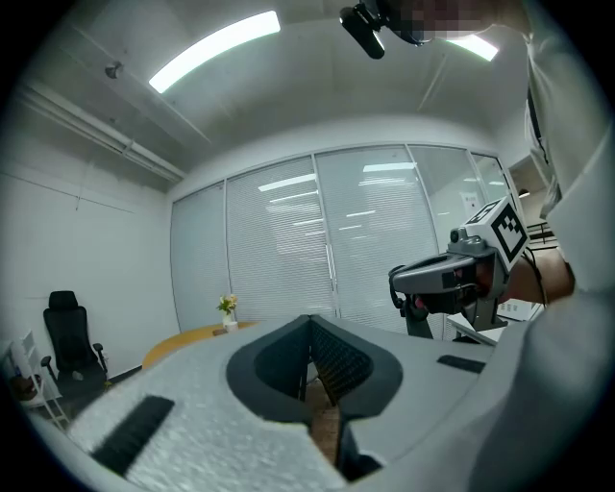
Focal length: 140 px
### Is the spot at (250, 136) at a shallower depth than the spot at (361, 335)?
No.

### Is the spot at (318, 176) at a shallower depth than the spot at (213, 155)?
Yes.

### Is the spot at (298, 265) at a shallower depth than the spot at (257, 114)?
Yes.

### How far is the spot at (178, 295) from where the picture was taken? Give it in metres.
Depth: 1.58 m.

